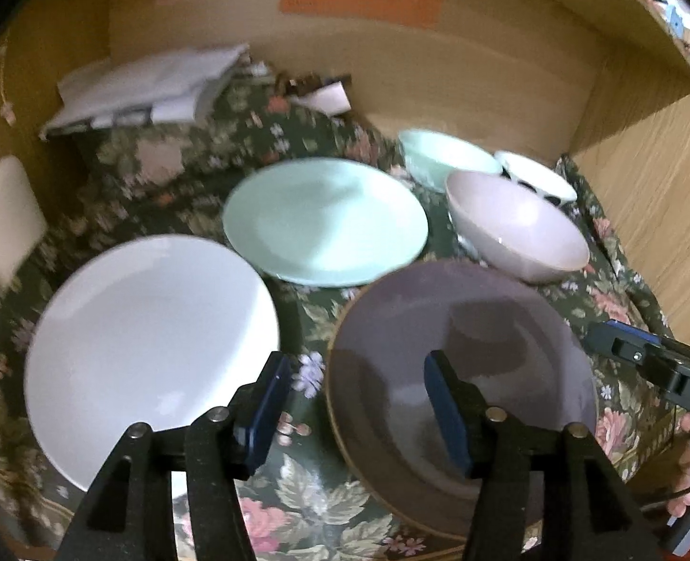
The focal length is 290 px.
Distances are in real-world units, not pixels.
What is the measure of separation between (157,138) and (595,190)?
0.616 m

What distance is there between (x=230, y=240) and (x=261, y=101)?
0.143 metres

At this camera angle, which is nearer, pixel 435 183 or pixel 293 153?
pixel 293 153

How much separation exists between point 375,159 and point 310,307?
0.244 metres

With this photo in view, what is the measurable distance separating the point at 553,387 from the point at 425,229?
170 mm

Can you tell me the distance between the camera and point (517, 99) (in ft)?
1.107

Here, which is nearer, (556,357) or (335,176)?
(556,357)

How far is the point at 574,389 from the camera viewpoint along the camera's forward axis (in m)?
0.145

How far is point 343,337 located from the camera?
0.164 metres

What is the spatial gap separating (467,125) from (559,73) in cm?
20.6

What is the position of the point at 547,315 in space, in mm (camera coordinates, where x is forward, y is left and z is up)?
(188, -158, -28)

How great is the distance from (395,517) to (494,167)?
39.8cm

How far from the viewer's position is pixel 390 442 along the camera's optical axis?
0.134 metres

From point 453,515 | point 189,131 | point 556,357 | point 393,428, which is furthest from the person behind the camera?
point 189,131

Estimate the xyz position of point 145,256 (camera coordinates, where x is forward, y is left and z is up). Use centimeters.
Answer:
(19.5, 16.1, 2.0)

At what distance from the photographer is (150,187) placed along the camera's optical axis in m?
0.242

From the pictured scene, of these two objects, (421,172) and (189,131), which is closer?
(189,131)

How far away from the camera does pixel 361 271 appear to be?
0.222 meters

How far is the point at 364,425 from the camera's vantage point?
0.135 metres

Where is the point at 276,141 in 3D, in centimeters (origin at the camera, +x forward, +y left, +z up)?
(27.0, 7.1, 14.2)

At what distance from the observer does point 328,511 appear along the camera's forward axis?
4.50 inches

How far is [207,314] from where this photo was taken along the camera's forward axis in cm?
18.0

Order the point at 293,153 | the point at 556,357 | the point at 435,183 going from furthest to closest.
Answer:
the point at 435,183 → the point at 293,153 → the point at 556,357
